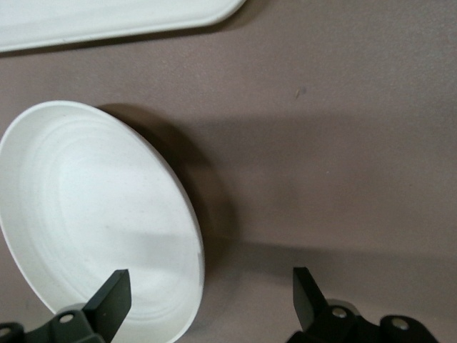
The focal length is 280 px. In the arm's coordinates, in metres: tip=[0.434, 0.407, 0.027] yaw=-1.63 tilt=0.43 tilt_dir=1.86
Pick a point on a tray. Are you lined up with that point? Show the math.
Tray: pixel (108, 18)
Spot straight below the gripper: (230, 249)
Error right in the picture ~ -0.075 m
Error up in the picture ~ 0.149 m
Picture right, in the arm's axes = (cos(yaw), sin(yaw)) = (cos(-1.63), sin(-1.63)) = (-0.059, -0.998)
Picture up, in the arm's axes = (-sin(yaw), cos(yaw)) = (0.998, -0.059)
Move = error right * picture right + error up * picture up = -0.075 * (-0.059, -0.998) + 0.149 * (0.998, -0.059) = (0.153, 0.066) m
New position = tip + move = (0.434, 0.407) + (0.153, 0.066) = (0.587, 0.473) m
Length of the move = sqrt(0.153**2 + 0.066**2) = 0.167 m
Lined up (within 0.02 m)? 0.167 >= 0.02, so no
